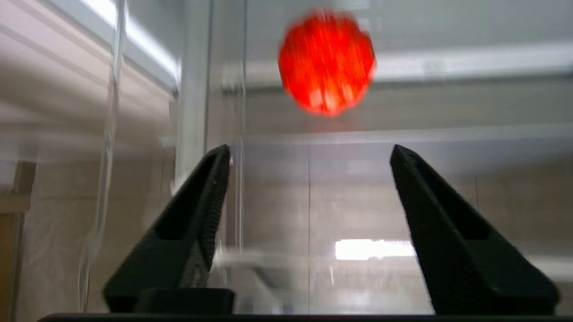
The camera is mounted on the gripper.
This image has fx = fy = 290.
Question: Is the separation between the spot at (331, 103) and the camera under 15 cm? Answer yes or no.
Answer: no

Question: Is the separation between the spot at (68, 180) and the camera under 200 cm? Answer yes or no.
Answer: yes

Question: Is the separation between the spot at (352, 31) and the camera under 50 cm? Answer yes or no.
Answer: yes

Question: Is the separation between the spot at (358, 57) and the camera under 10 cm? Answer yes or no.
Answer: no

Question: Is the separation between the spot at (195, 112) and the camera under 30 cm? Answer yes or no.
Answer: yes

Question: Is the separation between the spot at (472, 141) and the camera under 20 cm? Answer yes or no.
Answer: no

